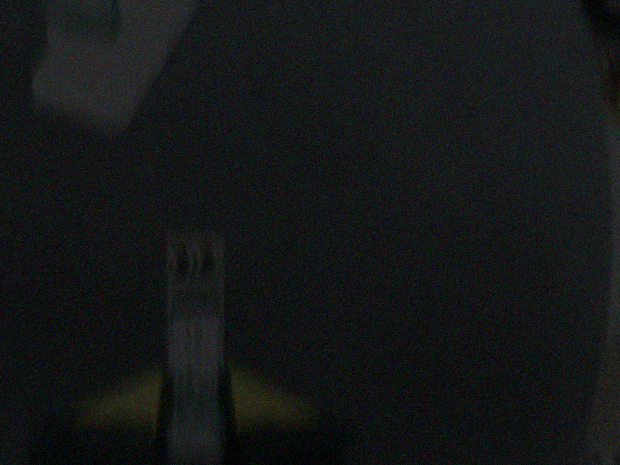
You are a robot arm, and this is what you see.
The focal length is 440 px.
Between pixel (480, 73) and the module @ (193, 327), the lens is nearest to the module @ (193, 327).
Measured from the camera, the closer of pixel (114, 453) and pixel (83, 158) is pixel (114, 453).
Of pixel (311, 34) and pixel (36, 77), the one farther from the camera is pixel (311, 34).
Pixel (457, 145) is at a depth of 29 cm.
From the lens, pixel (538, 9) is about 39 cm away.
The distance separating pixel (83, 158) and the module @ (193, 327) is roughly 18 cm.
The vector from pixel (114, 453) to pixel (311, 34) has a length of 31 cm.
